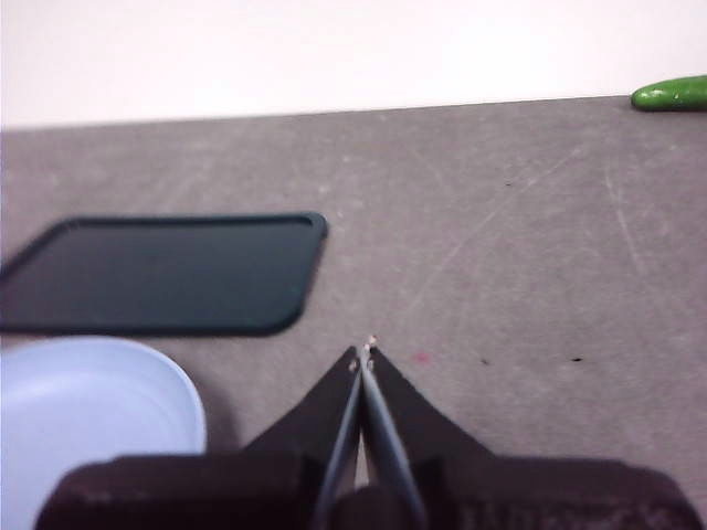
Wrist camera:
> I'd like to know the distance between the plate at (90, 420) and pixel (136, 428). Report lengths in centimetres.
3.1
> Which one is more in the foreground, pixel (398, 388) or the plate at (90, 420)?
pixel (398, 388)
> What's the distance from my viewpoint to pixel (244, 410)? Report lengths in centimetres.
28.2
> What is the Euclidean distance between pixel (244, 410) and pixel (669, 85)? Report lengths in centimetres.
65.3
